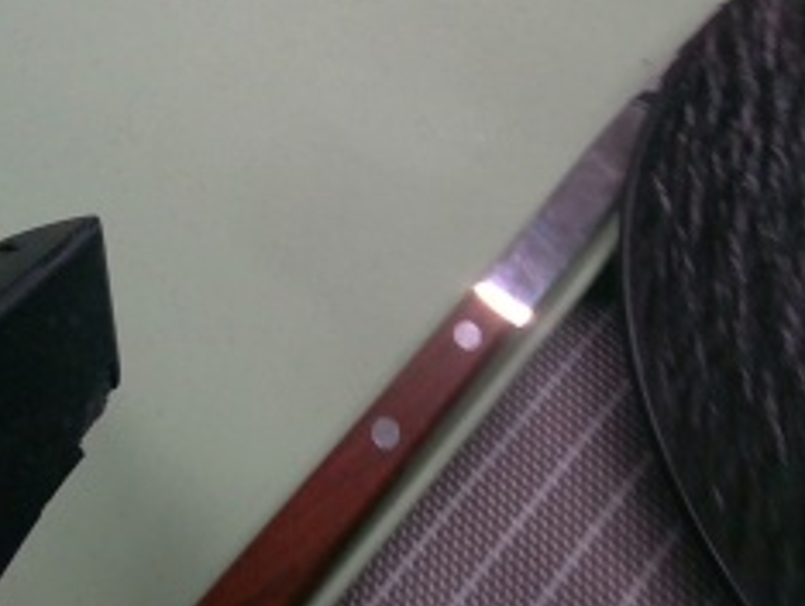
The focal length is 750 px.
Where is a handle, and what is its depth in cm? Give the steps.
Location: (273, 576)
Opposite edges: (336, 449), (385, 492)
Apparent span = √((385 − 336)² + (492 − 449)²) = 65 px
Real span ≈ 1.4 cm
Depth = focal length × real span ÷ apparent span = 750 × 1.4 ÷ 65 = 16.2 cm
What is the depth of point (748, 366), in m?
0.151
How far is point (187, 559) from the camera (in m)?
0.163
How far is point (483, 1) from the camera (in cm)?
21.7
